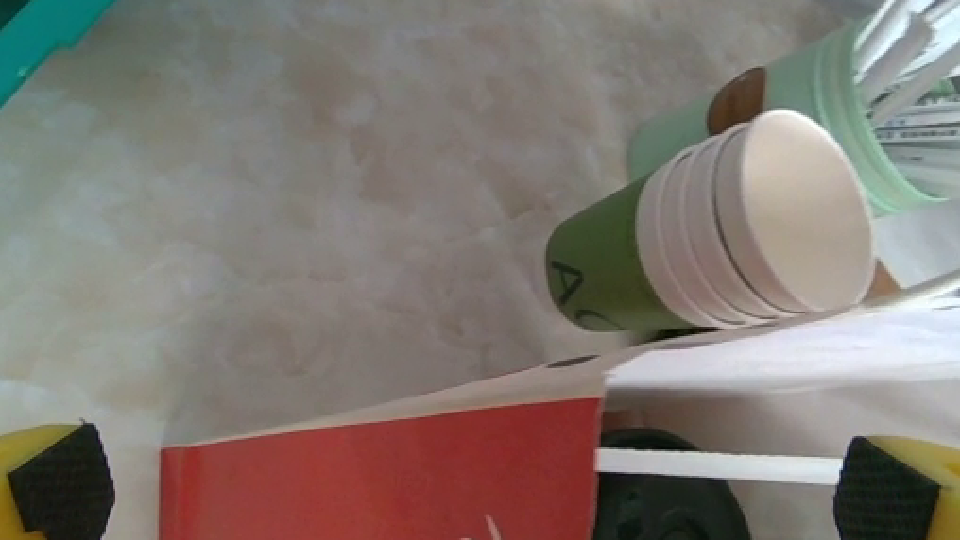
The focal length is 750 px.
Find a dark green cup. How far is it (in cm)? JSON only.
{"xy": [603, 276], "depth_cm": 36.1}
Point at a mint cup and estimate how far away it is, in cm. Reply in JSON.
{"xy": [802, 85], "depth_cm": 38.1}
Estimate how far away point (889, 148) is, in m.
0.412
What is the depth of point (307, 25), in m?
0.386
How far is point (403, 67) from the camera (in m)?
0.411
